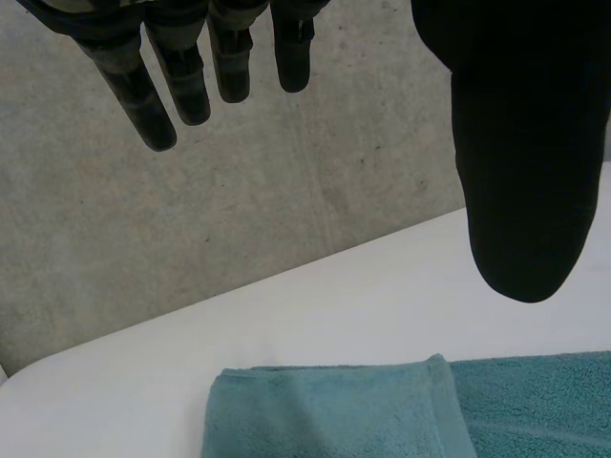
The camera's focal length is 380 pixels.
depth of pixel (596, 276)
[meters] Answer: approx. 0.414 m
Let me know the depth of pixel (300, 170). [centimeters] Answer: approx. 66.2 cm
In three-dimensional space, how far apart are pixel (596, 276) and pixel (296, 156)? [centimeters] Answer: approx. 45.5 cm
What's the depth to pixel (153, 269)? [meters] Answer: approx. 0.625 m
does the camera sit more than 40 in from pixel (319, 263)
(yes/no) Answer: no
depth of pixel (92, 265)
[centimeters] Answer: approx. 59.7 cm
